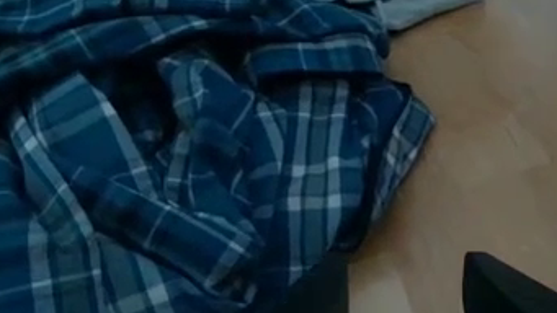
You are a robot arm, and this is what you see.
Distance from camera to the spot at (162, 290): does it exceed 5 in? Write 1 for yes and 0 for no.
1
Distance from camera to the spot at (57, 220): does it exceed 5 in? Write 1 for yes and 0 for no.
1
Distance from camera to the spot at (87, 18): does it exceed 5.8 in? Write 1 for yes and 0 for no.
1
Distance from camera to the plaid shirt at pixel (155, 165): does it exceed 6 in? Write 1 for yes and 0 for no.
1
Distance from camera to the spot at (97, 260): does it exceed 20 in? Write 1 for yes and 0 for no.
0
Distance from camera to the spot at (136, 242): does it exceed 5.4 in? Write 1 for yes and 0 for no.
1
